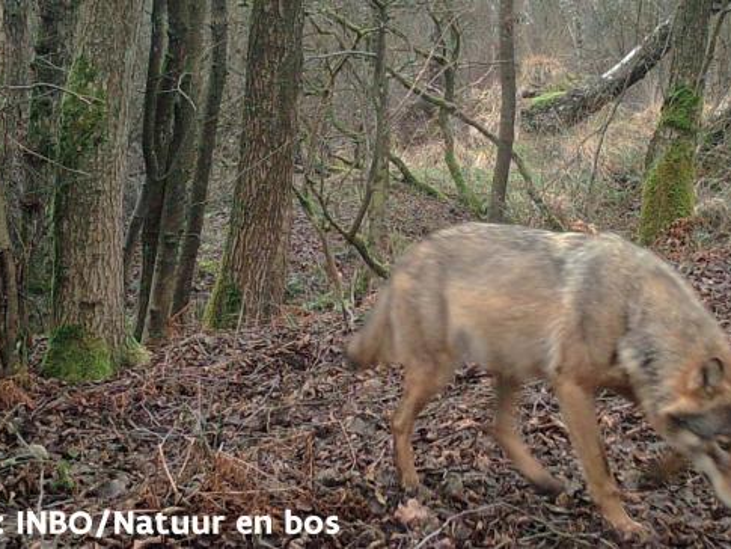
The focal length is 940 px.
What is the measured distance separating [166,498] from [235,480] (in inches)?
16.0

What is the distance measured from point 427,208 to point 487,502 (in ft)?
55.6

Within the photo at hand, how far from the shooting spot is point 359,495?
5.63 metres

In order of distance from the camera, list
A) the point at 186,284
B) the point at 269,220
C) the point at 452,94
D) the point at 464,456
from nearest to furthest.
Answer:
the point at 464,456 → the point at 269,220 → the point at 186,284 → the point at 452,94

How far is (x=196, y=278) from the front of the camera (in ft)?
61.1

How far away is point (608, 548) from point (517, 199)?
49.8ft

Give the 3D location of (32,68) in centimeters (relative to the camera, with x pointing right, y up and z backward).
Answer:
(-409, 253, -1168)

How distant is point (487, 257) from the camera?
225 inches

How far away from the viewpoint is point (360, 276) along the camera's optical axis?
14815 millimetres

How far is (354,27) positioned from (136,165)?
24.6ft

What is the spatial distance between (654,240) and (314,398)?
295 inches

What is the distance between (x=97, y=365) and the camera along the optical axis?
9050 mm

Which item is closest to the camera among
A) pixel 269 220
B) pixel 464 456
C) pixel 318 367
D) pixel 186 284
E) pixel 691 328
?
pixel 691 328

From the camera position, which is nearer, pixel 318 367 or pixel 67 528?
pixel 67 528

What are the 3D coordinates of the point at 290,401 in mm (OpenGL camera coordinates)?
(-616, -1043, -7720)

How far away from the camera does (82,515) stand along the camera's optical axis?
540cm

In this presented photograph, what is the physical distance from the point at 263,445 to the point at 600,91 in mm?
19683

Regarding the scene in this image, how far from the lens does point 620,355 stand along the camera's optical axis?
5.04 metres

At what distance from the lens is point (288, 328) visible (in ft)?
34.1

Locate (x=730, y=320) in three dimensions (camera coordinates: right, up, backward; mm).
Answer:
(3398, -428, -8651)

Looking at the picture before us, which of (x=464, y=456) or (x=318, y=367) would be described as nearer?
(x=464, y=456)

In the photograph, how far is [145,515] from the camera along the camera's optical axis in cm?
532

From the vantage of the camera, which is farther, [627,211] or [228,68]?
[627,211]
